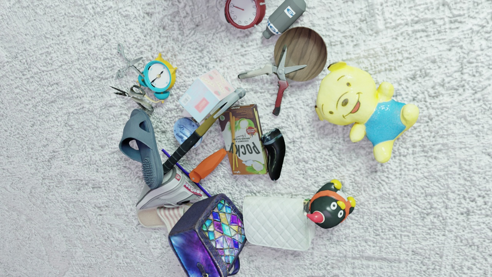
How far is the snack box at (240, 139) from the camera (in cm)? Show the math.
Opposite edges: (236, 106), (250, 174)
Physical size across the view ≈ 18.5 cm
Apparent size = √((250 - 236)² + (174 - 106)²) = 69 px
Focal length ≈ 350 px
Depth = focal length · physical size / apparent size = 350 · 18.5 / 69 = 93.8 cm
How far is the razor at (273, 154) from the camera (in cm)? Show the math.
Opposite edges: (269, 131), (278, 178)
Physical size across the view ≈ 12.2 cm
Apparent size = √((278 - 269)² + (178 - 131)²) = 48 px
Depth = focal length · physical size / apparent size = 350 · 12.2 / 48 = 89.0 cm
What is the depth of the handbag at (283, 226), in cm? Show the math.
Opposite edges: (243, 224), (315, 224)
Physical size across the view ≈ 19.6 cm
Apparent size = 315 - 243 = 72 px
Depth = focal length · physical size / apparent size = 350 · 19.6 / 72 = 95.3 cm
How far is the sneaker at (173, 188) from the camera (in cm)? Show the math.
Opposite edges: (136, 206), (199, 188)
Physical size across the view ≈ 20.3 cm
Apparent size = √((199 - 136)² + (206 - 188)²) = 66 px
Depth = focal length · physical size / apparent size = 350 · 20.3 / 66 = 107.7 cm
